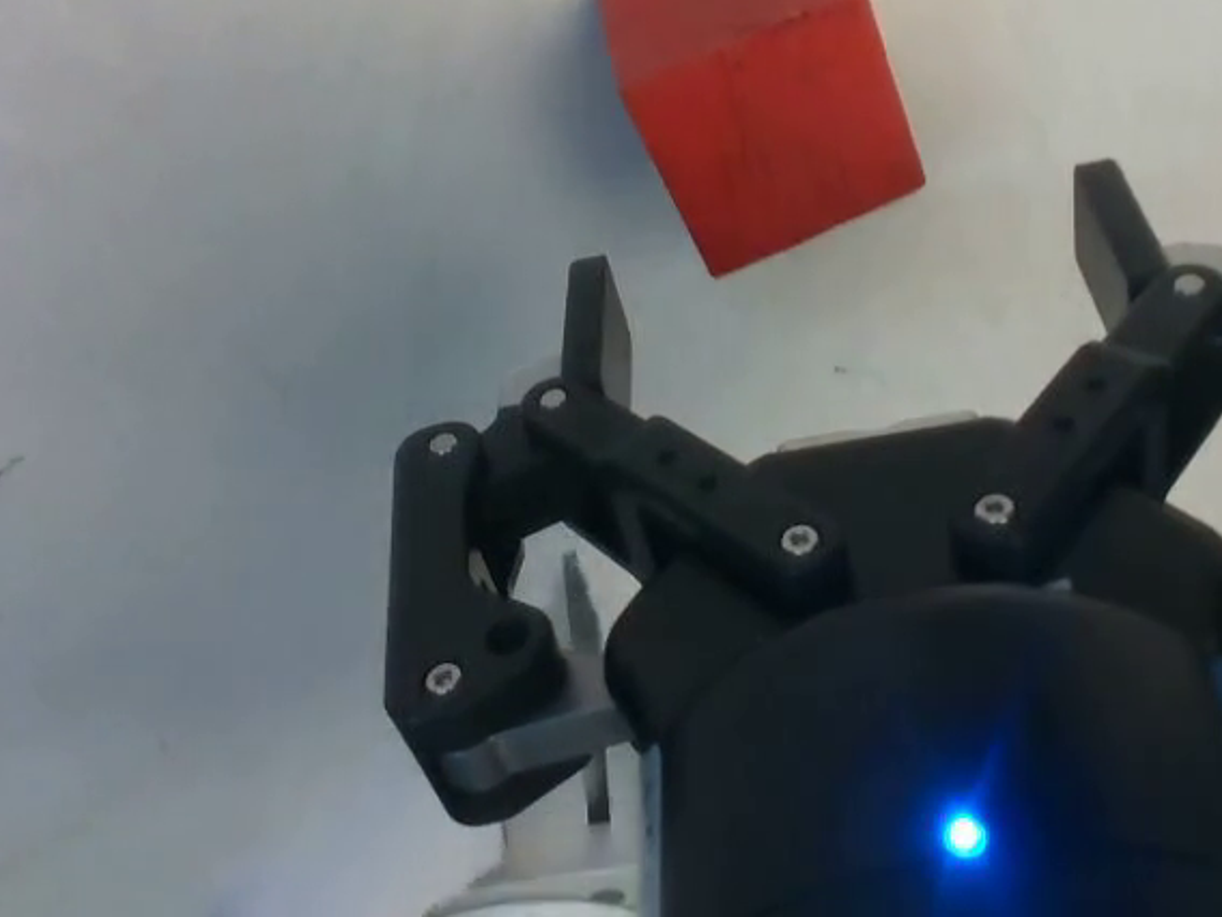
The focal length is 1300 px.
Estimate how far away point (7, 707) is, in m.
0.41
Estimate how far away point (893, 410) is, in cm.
37.6
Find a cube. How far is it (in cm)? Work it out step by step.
Position in the image: (760, 76)
Opposite edges: (639, 133), (876, 25)
Size in pixels = √((876 - 639)² + (133 - 25)²) = 260 px
True size ≈ 4.8 cm
Depth = focal length × true size / size in pixels = 1300 × 4.8 / 260 = 24.0 cm
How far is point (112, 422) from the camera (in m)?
0.34
